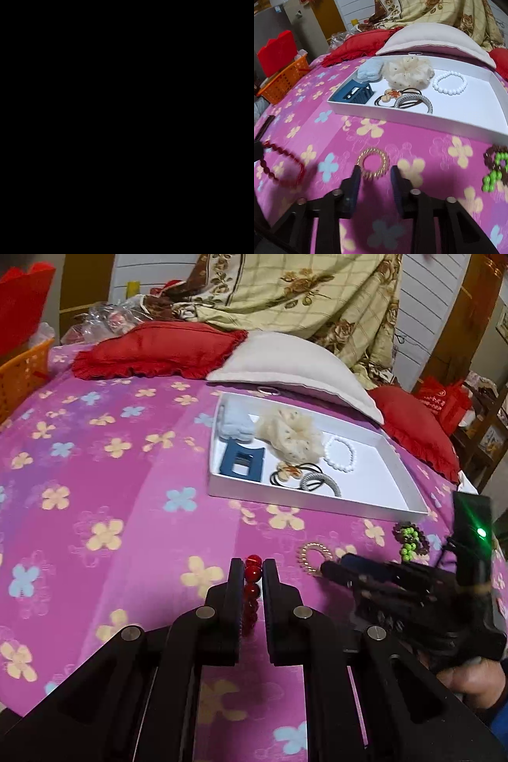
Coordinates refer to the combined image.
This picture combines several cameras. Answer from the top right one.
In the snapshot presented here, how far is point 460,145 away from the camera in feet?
0.426

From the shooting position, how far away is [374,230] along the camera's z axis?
90 millimetres

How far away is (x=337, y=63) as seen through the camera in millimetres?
477

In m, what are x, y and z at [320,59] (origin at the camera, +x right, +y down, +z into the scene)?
(-0.379, -0.451, 0.624)

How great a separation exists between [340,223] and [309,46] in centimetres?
193.2

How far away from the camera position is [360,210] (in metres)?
0.107

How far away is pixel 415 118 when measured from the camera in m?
0.148

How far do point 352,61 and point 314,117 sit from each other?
1.030 ft

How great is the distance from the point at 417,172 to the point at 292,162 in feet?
0.691

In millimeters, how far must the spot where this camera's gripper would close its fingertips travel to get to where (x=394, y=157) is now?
31

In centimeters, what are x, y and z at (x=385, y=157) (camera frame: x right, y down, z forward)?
(0.6, 3.8, 14.3)

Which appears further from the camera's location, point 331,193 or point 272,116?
point 272,116

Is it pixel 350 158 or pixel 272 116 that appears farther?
pixel 272 116

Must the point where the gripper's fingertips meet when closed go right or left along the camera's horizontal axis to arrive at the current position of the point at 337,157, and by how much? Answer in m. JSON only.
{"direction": "left", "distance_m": 0.056}

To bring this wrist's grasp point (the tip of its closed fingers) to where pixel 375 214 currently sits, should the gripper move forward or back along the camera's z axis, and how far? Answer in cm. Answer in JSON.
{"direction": "back", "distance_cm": 2.3}

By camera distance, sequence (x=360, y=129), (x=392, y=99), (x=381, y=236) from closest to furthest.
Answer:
1. (x=381, y=236)
2. (x=360, y=129)
3. (x=392, y=99)

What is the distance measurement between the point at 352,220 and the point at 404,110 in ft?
0.467

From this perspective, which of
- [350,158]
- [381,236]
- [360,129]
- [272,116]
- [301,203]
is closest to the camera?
[301,203]

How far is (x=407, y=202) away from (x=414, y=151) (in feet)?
0.267

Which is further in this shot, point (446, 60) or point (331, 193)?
point (446, 60)

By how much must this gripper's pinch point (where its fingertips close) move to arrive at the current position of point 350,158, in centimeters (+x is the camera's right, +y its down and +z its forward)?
(-3.4, -0.7, 2.8)

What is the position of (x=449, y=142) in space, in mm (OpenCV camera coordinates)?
(89, 18, 137)

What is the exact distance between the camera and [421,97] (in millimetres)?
183

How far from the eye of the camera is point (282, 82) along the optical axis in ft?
1.266

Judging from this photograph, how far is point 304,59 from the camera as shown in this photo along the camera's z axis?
0.438 meters

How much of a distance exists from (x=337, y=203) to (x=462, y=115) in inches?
7.62

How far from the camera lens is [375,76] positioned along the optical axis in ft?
0.805
